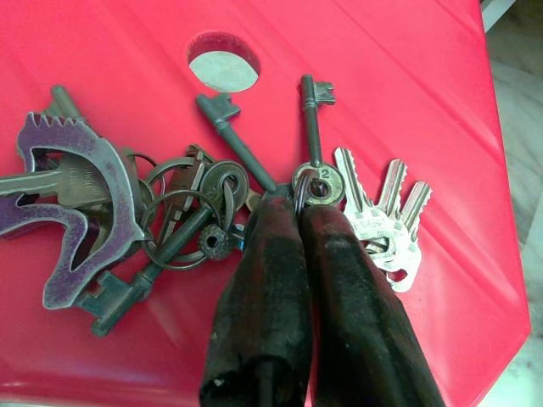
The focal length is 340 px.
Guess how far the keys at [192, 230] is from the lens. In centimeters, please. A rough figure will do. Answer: 11 cm.
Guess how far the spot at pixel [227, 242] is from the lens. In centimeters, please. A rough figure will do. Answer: 11 cm.
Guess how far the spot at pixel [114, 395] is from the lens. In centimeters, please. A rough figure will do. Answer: 9 cm.
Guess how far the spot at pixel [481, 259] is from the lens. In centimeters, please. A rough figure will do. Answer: 13 cm.
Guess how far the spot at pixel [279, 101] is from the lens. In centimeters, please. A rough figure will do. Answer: 14 cm.
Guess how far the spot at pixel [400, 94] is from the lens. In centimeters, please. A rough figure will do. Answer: 15 cm.
